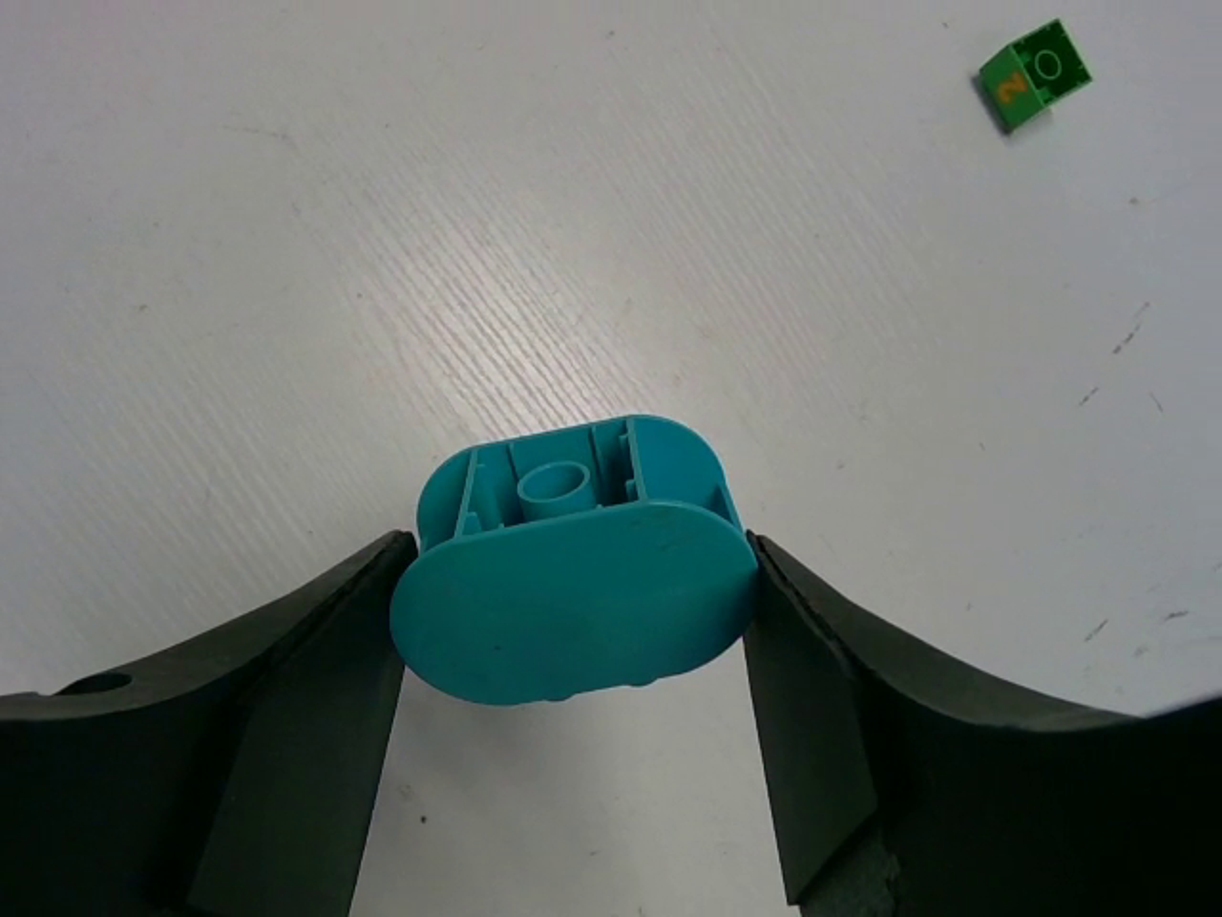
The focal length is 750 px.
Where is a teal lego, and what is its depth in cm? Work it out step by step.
Position in the image: (587, 562)
Edges: (393, 594), (741, 531)
Span in pixels = sqrt((741 - 393)**2 + (594 - 531)**2) = 354 px
True span ~ 5.7 cm
Distance = focal length * true span / span in pixels = 750 * 5.7 / 354 = 12.1 cm
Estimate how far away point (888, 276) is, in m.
0.32
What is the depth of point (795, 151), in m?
0.32
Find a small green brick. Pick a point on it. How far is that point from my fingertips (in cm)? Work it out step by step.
Where the fingertips would meet: at (579, 553), depth ~ 14.9 cm
Small green brick: at (1033, 71), depth ~ 32.4 cm
Forward = object depth - fingertip depth = 32.4 - 14.9 = 17.5 cm
Right of the fingertips ~ 19.2 cm
Down from the fingertips ~ -19.1 cm
Distance = sqrt(forward**2 + right**2 + down**2) = sqrt(17.5**2 + 19.2**2 + (-19.1)**2) = 32.2 cm
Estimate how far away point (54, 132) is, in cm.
25.4
